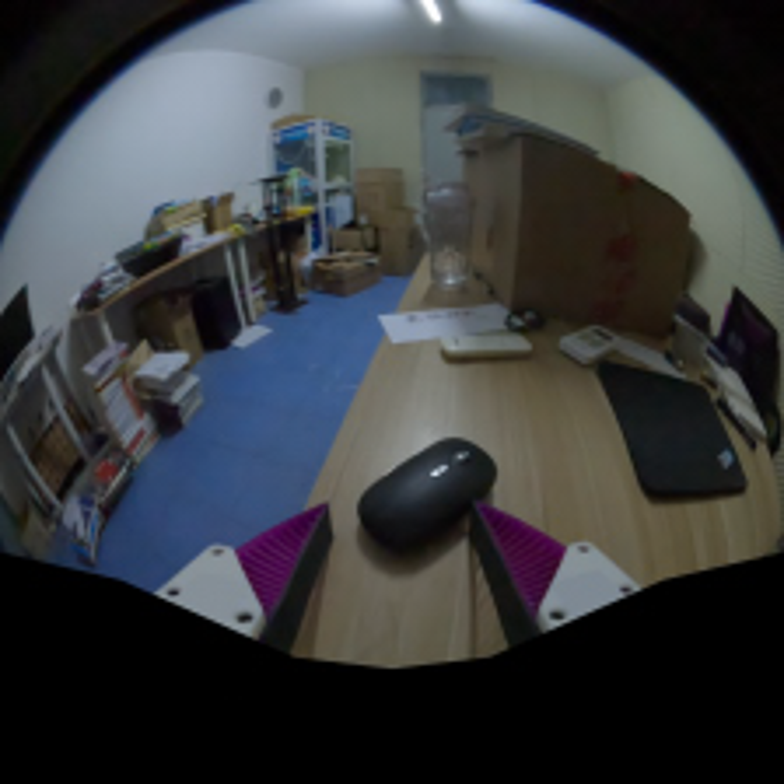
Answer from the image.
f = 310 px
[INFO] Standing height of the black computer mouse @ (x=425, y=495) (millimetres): 33
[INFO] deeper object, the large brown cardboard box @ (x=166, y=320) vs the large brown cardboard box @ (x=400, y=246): large brown cardboard box @ (x=400, y=246)
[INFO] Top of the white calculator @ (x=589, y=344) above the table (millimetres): 20
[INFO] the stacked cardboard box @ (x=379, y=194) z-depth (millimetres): 2614
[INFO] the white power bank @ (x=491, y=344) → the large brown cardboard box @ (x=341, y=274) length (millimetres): 2333
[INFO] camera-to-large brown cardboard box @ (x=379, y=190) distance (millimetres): 2587
